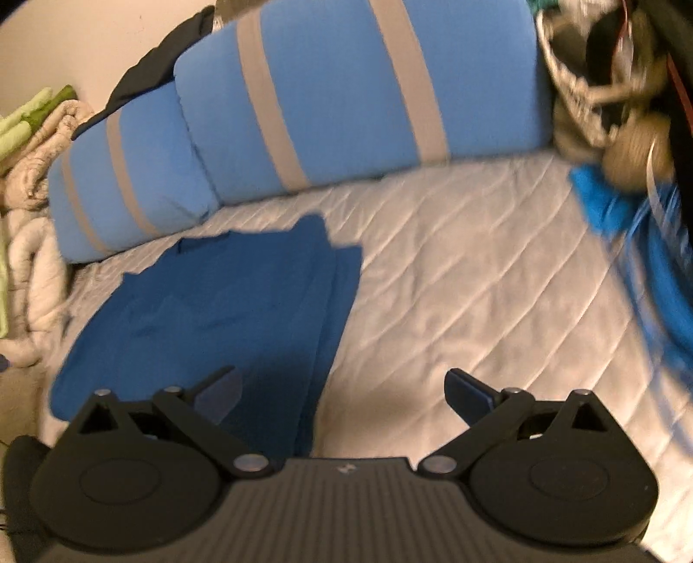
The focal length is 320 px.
How far off is point (139, 328) from whoever took this picture (inches)?
15.8in
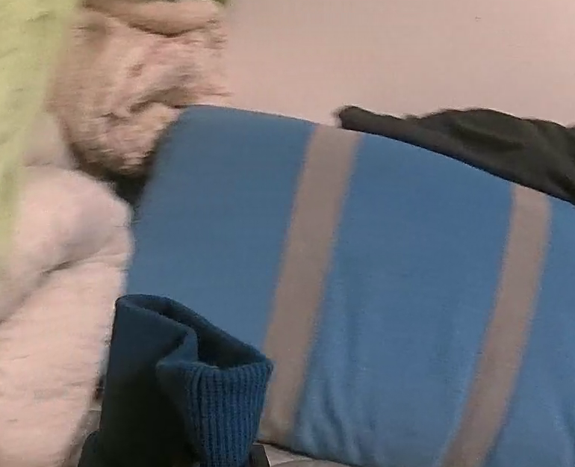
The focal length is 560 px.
How far off is point (78, 276) from whoever took this picture (inches)?
17.0in
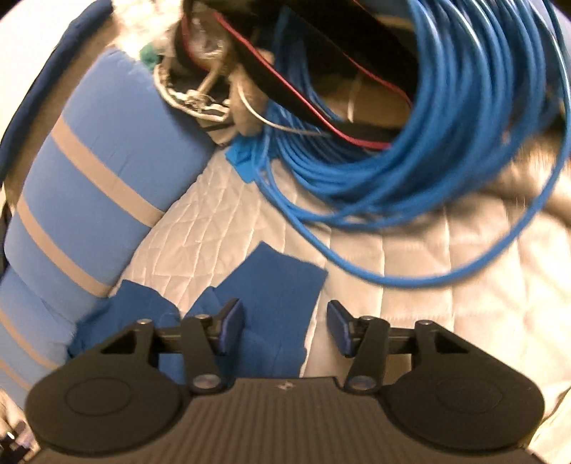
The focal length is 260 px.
How far off is point (264, 109) from whoever took this picture (inches)?
10.5in
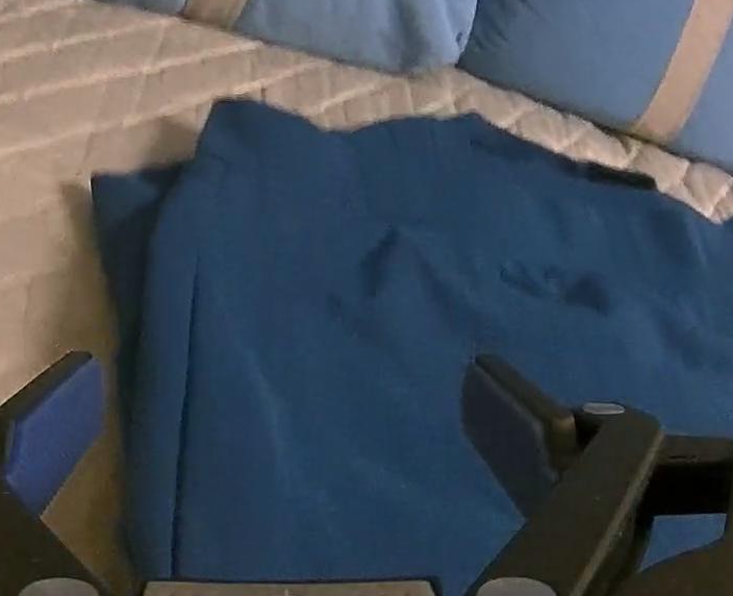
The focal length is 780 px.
How far off is point (227, 207) from whoever took this picture (inches)?
13.6in
